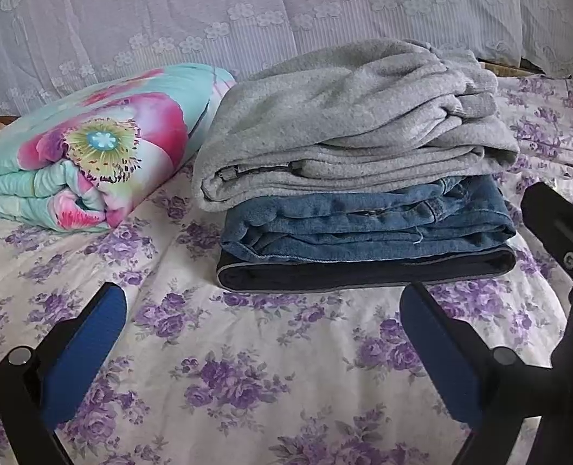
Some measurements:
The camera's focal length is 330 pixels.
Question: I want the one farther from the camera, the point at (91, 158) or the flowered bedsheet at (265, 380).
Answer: The point at (91, 158).

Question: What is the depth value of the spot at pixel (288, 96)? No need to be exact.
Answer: 273 mm.

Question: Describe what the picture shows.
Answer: A stack of folded grey, blue denim and black cloth items sits on a white sheet with purple flowers, next to a bright aqua and pink floral fabric bundle, with dark gripper fingers in the foreground.

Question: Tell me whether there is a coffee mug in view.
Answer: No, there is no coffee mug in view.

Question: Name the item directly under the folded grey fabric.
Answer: A folded piece of blue denim is directly under the grey fabric.

